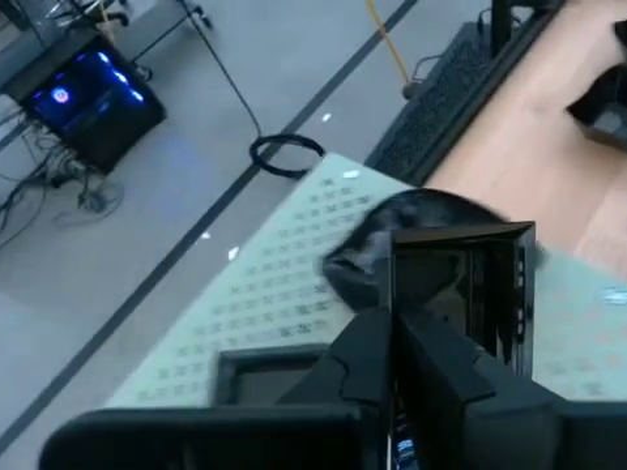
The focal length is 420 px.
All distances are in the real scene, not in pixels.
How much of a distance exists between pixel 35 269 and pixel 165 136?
85.0 centimetres

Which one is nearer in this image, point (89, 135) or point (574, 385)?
point (574, 385)

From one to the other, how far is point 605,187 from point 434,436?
0.399m

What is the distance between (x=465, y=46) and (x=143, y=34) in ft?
7.219

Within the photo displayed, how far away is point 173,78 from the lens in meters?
2.462

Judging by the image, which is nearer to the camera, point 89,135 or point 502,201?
point 502,201

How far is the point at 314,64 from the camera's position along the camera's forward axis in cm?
206.5

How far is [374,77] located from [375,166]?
1170 millimetres

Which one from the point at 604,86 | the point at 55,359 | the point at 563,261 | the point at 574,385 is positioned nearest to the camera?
the point at 574,385

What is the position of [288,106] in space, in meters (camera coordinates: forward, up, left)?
(1.965, 0.591, 0.113)

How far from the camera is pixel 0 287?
6.638 feet

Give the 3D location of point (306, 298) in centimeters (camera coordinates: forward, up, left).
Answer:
(25.1, -3.7, 0.4)

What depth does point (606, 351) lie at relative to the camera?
179mm

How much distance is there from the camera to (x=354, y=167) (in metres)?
0.289

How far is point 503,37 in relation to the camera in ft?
1.801

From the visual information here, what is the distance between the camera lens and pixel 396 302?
0.100m

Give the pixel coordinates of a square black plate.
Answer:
(461, 281)

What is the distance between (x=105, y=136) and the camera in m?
2.144
